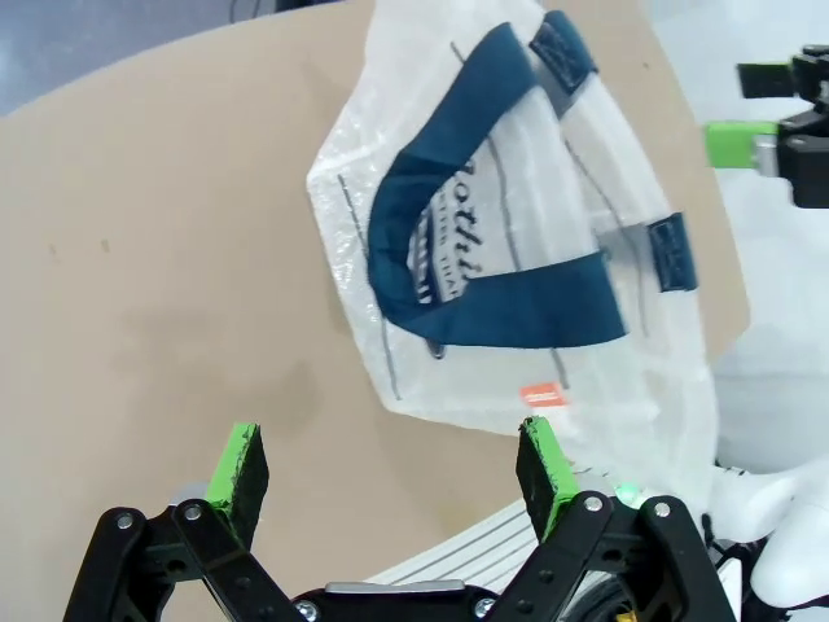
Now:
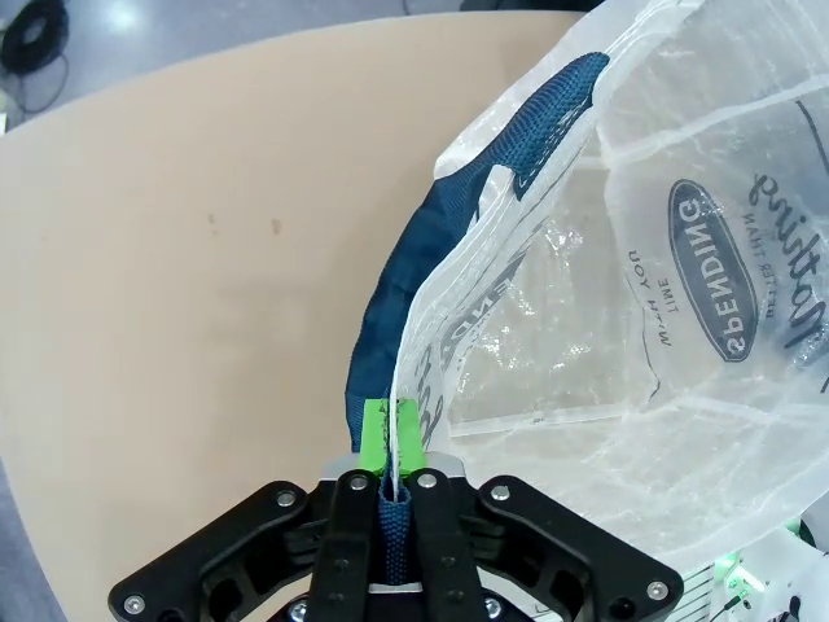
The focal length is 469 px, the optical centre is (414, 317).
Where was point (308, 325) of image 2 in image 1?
[145, 332]
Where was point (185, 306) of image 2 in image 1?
[41, 334]
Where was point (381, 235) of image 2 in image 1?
[196, 237]
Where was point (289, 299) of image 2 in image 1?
[125, 311]
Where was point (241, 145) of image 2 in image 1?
[69, 178]
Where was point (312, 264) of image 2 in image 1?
[141, 275]
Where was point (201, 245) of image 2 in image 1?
[46, 276]
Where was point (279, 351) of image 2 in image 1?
[124, 360]
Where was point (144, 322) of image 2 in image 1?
[10, 355]
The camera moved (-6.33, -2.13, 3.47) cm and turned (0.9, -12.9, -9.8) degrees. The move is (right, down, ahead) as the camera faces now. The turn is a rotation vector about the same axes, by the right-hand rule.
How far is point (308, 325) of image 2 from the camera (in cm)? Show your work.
Same point in image 1: (145, 332)
Lens distortion: too large to triangulate
Depth ≈ 38.7 cm
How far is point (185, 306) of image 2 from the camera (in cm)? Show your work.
Same point in image 1: (41, 334)
Lens distortion: too large to triangulate
Depth ≈ 37.6 cm
